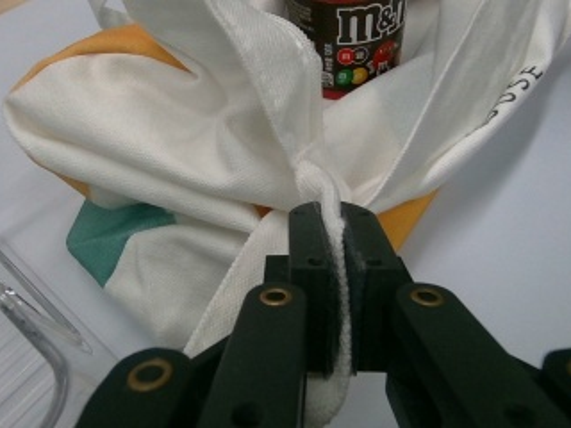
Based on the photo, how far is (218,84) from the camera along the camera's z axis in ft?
0.432

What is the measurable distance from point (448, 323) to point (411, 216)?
108 mm

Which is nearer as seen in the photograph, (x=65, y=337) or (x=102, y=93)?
(x=102, y=93)

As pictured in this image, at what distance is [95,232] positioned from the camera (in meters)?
0.167

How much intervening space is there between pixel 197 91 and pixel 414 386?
0.114 m

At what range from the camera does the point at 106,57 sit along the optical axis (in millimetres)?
141

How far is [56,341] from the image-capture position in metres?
0.156

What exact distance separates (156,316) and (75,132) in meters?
0.067

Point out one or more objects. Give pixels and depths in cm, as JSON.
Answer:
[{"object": "can", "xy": [348, 43], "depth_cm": 19.6}, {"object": "cloth", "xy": [316, 184], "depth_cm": 11.1}]

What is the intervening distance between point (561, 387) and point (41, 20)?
412 mm

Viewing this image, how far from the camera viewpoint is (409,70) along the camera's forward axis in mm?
197

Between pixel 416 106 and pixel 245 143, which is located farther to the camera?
pixel 416 106

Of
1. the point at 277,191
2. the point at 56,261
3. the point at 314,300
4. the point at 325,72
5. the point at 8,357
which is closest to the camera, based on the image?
the point at 314,300

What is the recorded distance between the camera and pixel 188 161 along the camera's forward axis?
0.122 m

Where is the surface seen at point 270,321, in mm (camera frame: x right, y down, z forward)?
(-3, 18, 65)

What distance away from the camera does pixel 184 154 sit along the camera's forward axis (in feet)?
0.407

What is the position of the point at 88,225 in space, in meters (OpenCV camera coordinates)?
(-0.087, 0.005, 0.170)

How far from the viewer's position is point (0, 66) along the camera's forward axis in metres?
0.289
